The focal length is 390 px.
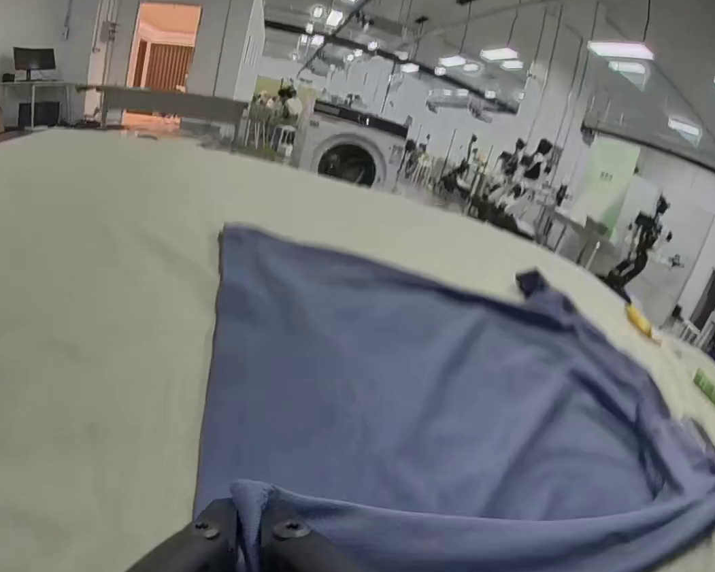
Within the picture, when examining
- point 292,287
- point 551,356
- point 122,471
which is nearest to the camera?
point 122,471

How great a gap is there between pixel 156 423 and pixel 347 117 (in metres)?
2.217

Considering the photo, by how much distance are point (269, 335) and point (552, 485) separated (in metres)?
0.227

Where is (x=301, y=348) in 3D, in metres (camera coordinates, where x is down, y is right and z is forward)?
(0.046, -0.041, 0.281)

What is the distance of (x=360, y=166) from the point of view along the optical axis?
231.3 centimetres

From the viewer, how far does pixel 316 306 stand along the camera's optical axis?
344mm

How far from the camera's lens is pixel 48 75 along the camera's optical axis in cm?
394.4

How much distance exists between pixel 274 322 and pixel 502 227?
17.657 feet

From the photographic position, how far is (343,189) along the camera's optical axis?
38.76 inches

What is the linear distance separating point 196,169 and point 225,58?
6.568 m

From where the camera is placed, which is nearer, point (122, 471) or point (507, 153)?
point (122, 471)

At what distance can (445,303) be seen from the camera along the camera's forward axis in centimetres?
46.1

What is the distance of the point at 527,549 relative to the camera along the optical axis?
0.151 meters

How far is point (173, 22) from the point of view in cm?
547.7

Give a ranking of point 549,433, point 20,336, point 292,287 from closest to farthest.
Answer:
point 20,336, point 549,433, point 292,287

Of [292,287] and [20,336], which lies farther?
[292,287]

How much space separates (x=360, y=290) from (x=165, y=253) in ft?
0.669

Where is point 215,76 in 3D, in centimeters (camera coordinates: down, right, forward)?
(-376.9, -222.8, 587.2)

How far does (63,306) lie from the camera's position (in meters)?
0.218

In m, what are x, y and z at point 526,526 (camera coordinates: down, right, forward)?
(0.115, 0.095, 0.164)

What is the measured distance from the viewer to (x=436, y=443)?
0.690 feet

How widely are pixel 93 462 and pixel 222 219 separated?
0.400 m

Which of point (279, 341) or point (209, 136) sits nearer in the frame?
point (279, 341)
